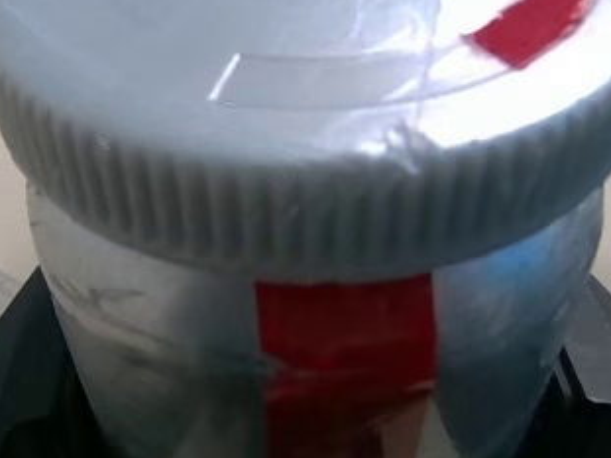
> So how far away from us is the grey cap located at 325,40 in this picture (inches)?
2.4 in
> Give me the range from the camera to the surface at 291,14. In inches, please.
2.4 in
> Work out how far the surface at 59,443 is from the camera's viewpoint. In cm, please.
8.1 cm
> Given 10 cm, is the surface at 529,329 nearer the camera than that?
yes
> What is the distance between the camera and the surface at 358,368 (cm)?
6.6 cm
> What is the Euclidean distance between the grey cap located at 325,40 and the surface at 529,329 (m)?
0.032 m
